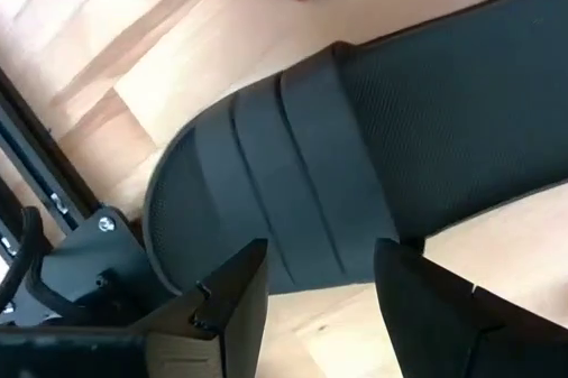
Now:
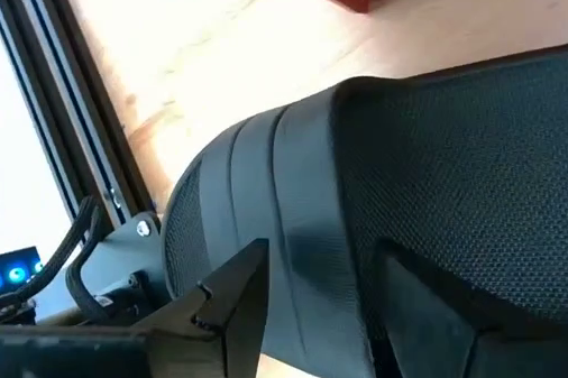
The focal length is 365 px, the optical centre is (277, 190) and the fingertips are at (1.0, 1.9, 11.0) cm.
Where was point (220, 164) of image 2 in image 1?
[222, 130]
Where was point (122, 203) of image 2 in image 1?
[71, 207]
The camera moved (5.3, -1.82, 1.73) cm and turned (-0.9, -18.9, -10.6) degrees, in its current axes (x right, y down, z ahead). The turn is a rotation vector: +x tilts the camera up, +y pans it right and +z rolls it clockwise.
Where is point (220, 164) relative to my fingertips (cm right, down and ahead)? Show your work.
Same point in image 1: (222, 130)
Lens distortion: small
Corrected for the turn = (222, 130) rotated by (0.9, 18.9, 10.6) degrees = (356, 126)
Shift in x = 356 - 220 = 136 px
Pixels from centre = 356 - 277 = 79 px
Depth = (focal length · move right - pixels from centre · move ahead) / shift = (365 · 5.3 - 79 · 1.73) / 136 = (1934.5 - 136.67) / 136 = 1797.83 / 136 = 13.2 cm
Right of the camera = (x - centre x) · depth / focal length = (220 - 277) · 13.2 / 365 = -2.1 cm
Down from the camera = (y - centre y) · depth / focal length = (164 - 190) · 13.2 / 365 = -0.9 cm
Offset = (right, down, depth) - fingertips = (-2.1, -0.9, 13.2) - (1.0, 1.9, 11.0) = (-3.1, -2.8, 2.2) cm
Between the fingers? no
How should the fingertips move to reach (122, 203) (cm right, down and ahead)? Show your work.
Same point in image 1: (71, 207)
Lens distortion: small
Corrected for the turn = (71, 207) rotated by (0.9, 18.9, 10.6) degrees = (209, 176)
Shift in x = 209 - 122 = 87 px
Pixels from centre = 209 - 277 = -68 px
Depth = (focal length · move right - pixels from centre · move ahead) / shift = (365 · 5.3 - (-68) · 1.73) / 87 = (1934.5 - (-117.64)) / 87 = 2052.14 / 87 = 23.6 cm
Right of the camera = (x - centre x) · depth / focal length = (122 - 277) · 23.6 / 365 = -10.0 cm
Down from the camera = (y - centre y) · depth / focal length = (203 - 190) · 23.6 / 365 = 0.8 cm
Offset = (right, down, depth) - fingertips = (-10.0, 0.8, 23.6) - (1.0, 1.9, 11.0) = (-11.0, -1.1, 12.6) cm
Between the fingers? no
